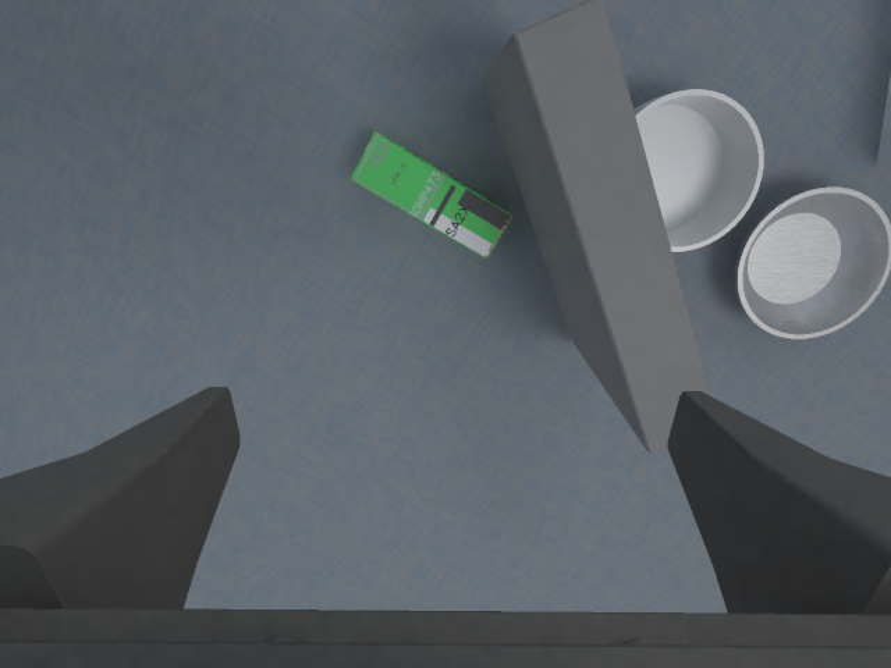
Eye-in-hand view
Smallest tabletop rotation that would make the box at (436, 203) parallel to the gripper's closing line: 30°
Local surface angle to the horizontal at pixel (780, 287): 0°
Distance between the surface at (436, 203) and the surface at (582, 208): 11.1 centimeters
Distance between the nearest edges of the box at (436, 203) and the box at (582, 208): 0.9 centimeters
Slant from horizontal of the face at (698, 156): 0°
